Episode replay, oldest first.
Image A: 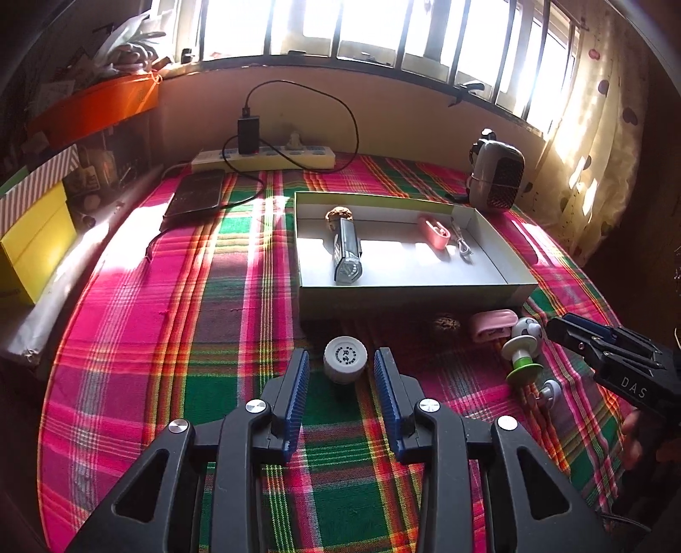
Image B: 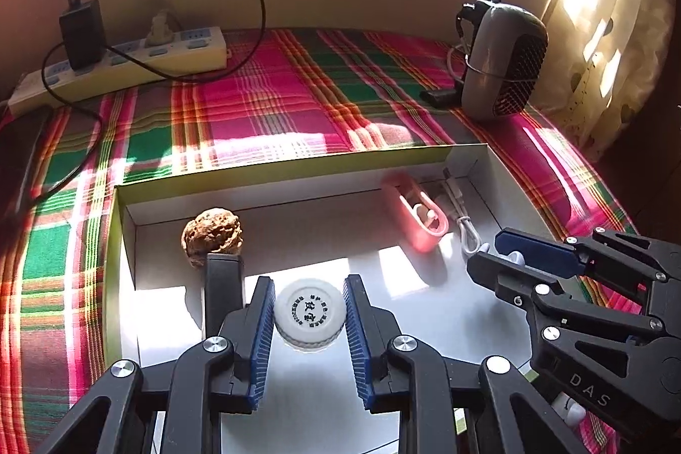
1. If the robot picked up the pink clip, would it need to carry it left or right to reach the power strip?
left
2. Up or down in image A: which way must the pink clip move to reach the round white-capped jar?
down
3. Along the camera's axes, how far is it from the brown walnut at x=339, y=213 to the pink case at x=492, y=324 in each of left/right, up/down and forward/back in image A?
4.9 inches to the right / 4.1 inches down / 2.8 inches back
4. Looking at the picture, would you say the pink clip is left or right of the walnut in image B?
right
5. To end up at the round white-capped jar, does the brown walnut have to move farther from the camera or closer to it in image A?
closer
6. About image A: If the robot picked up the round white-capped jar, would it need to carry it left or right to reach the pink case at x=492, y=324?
right
